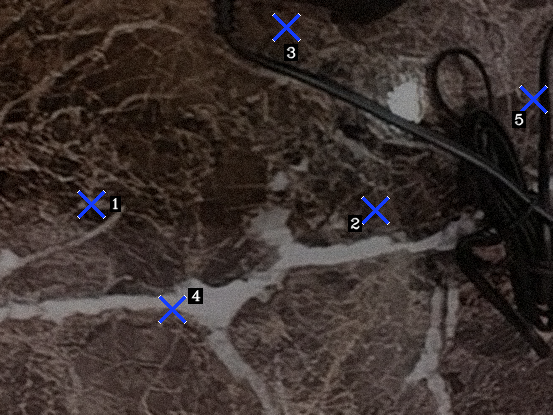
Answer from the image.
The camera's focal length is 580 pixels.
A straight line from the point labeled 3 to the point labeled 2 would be 56 mm long.
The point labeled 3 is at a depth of 149 mm.
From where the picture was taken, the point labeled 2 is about 159 mm away.
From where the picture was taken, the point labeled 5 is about 162 mm away.
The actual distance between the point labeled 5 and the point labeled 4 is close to 123 mm.
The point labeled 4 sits 155 mm from the camera.
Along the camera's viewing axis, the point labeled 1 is 148 mm out.
